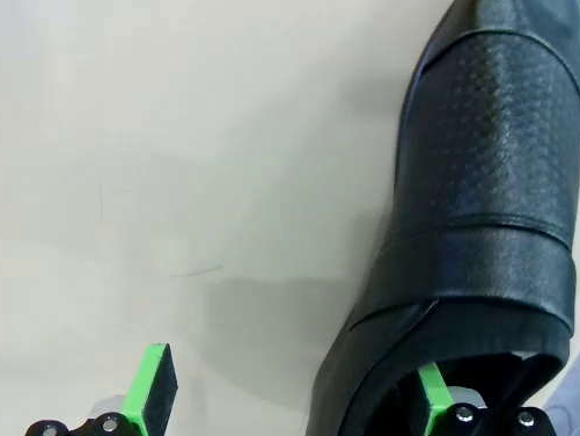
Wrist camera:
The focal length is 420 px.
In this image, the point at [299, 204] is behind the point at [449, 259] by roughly 79 millimeters.
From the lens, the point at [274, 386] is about 221 millimeters away.
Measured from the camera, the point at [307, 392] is 221 millimeters away.
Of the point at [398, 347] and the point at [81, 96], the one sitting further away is the point at [81, 96].
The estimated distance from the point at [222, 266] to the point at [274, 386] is 76 millimeters.
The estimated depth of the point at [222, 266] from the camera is 204 millimeters.
